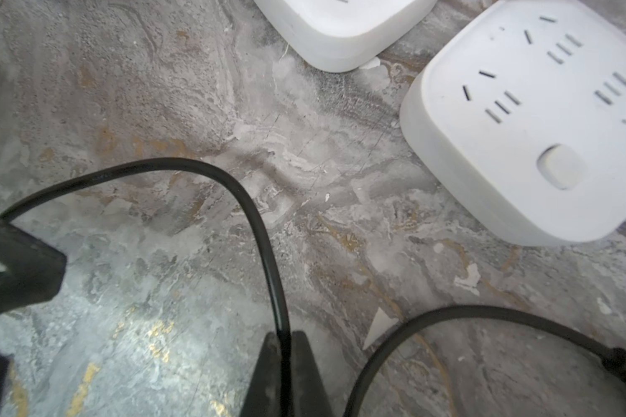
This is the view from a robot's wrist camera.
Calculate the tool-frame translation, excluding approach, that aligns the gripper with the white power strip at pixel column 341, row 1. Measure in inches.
right by 1.0 in / up by 4.1 in
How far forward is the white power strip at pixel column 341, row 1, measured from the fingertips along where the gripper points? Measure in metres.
~0.100 m
